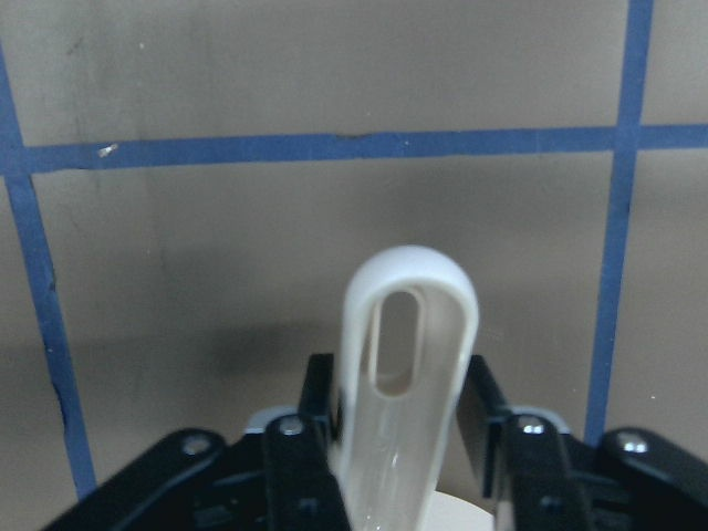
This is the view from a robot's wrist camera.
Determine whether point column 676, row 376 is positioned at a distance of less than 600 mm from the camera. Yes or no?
yes
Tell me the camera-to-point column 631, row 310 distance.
217 mm
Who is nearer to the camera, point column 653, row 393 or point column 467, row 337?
point column 467, row 337
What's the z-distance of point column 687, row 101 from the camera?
197 mm
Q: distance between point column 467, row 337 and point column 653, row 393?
147 mm
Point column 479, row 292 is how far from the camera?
211 mm
